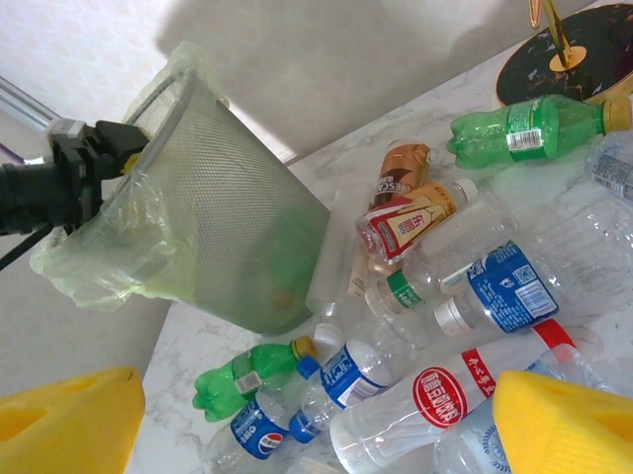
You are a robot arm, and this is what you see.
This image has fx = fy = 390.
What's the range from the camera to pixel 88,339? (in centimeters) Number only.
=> 73.8
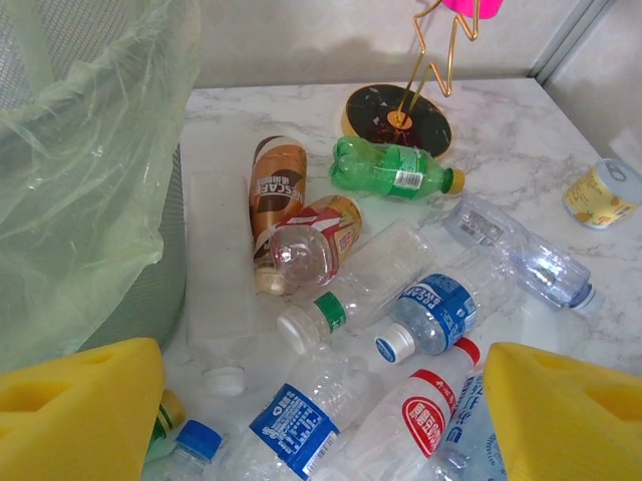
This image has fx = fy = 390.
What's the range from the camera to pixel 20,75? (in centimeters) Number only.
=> 27.5
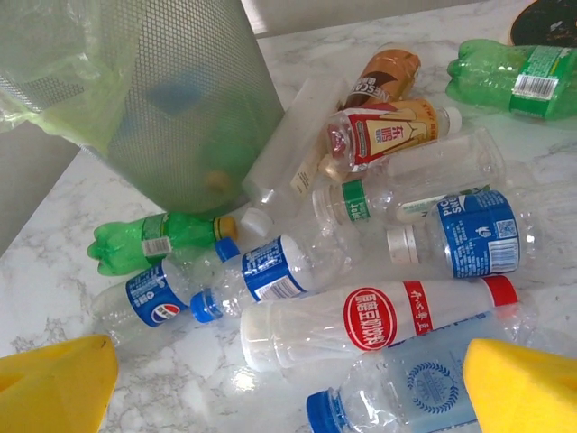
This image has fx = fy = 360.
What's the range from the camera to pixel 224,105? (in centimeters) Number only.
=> 33.3
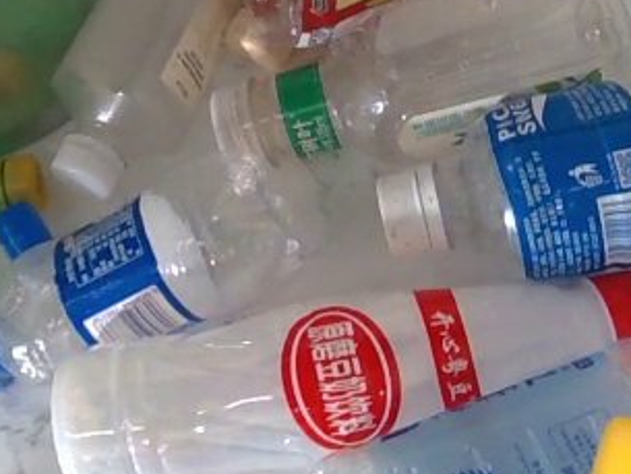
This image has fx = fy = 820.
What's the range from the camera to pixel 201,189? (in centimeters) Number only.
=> 32.2
